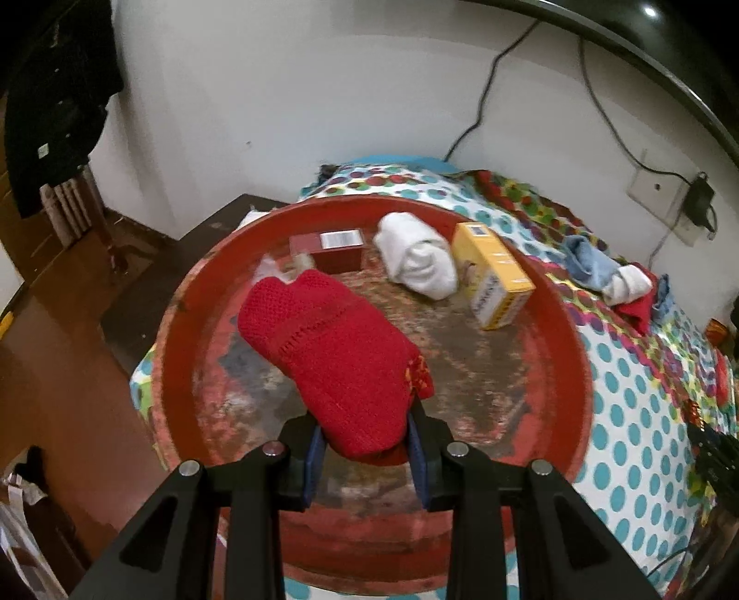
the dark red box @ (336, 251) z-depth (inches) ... 9.4
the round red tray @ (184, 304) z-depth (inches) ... 7.3
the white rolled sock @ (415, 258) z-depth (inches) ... 8.8
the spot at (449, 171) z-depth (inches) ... 14.4
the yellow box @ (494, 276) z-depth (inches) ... 8.0
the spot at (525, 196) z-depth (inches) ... 14.1
